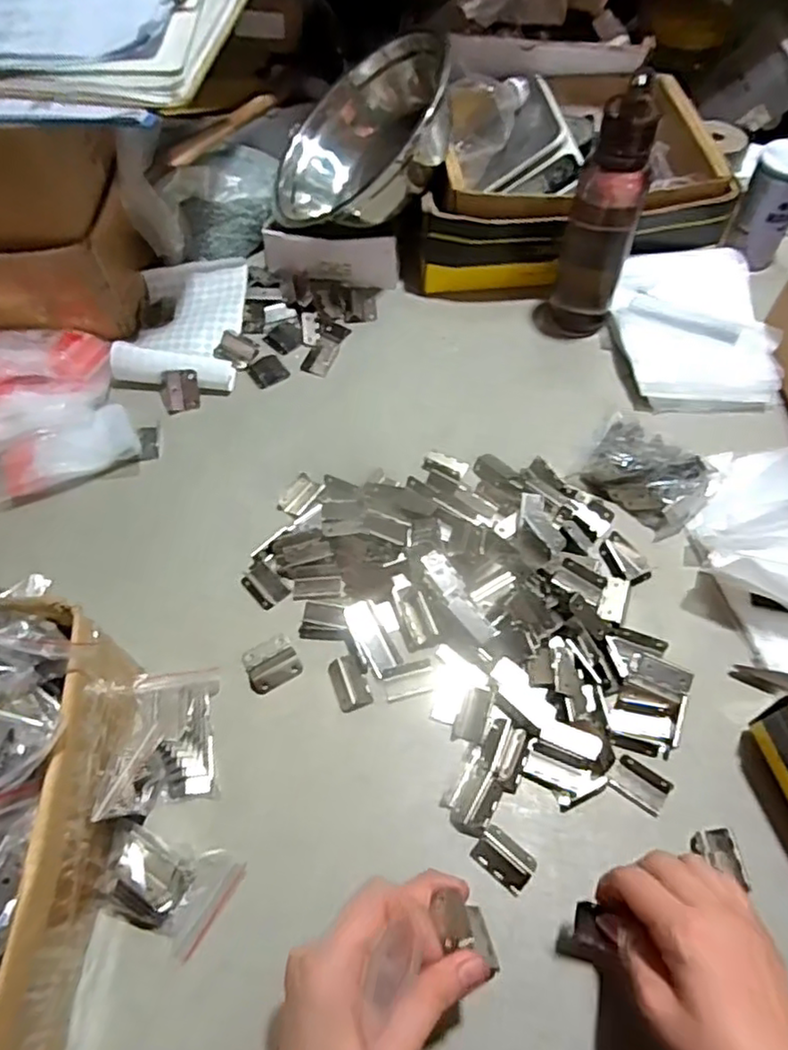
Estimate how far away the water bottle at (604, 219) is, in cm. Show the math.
Edges: (652, 70), (560, 338)
Real size: about 28.4 cm
Size in pixels = sqrt((652 - 560)^2 + (338 - 70)^2) = 283 px
Focal length: about 650 px
Depth = focal length * real size / size in pixels = 650 * 28.4 / 283 = 65.2 cm
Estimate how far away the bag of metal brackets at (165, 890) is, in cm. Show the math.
Edges: (114, 828), (226, 904)
Real size: about 9.4 cm
Size in pixels = sqrt((226 - 114)^2 + (904 - 828)^2) = 135 px
Depth = focal length * real size / size in pixels = 650 * 9.4 / 135 = 45.3 cm
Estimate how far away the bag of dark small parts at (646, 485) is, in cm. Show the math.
Edges: (597, 441), (699, 510)
Real size: about 11.6 cm
Size in pixels = sqrt((699 - 597)^2 + (510 - 441)^2) = 123 px
Depth = focal length * real size / size in pixels = 650 * 11.6 / 123 = 61.3 cm
